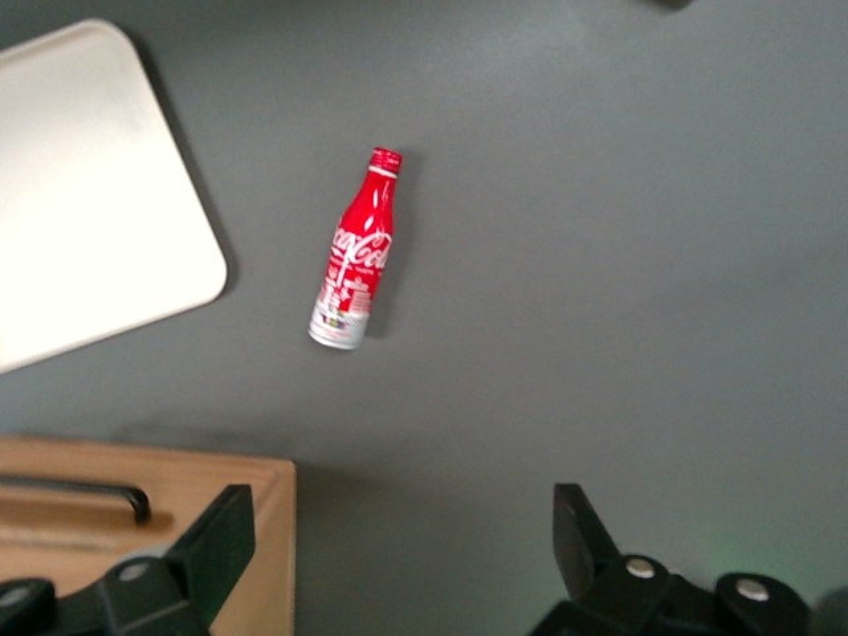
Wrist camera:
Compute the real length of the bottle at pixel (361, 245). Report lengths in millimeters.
185 mm
